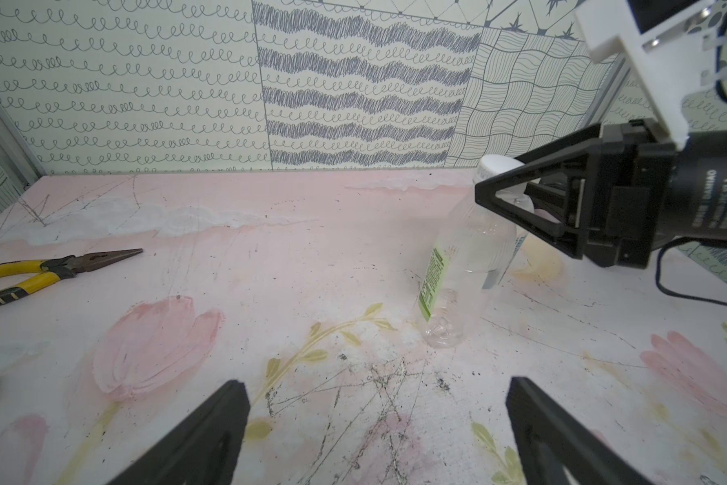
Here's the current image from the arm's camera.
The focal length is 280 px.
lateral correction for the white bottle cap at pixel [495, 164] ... Right.
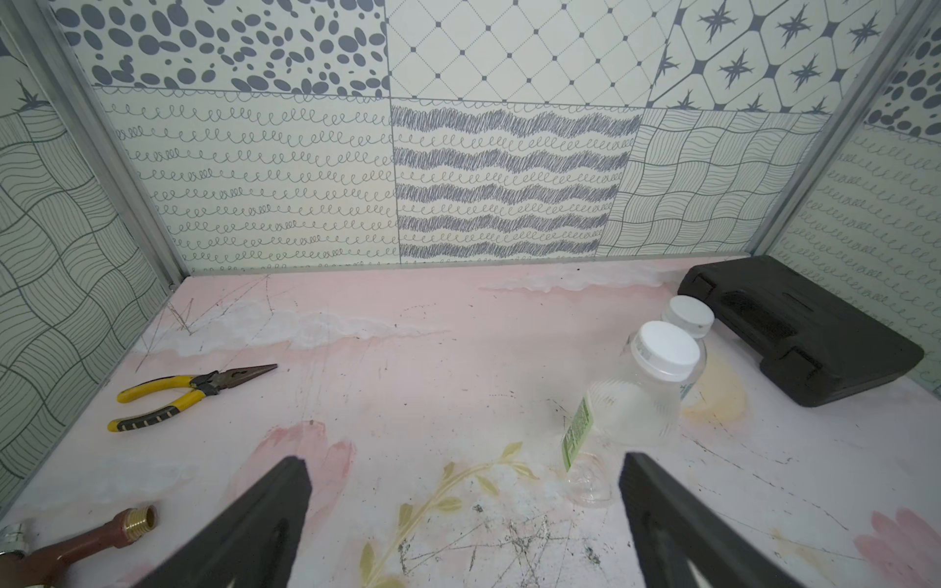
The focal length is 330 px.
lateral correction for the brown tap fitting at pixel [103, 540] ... Left.
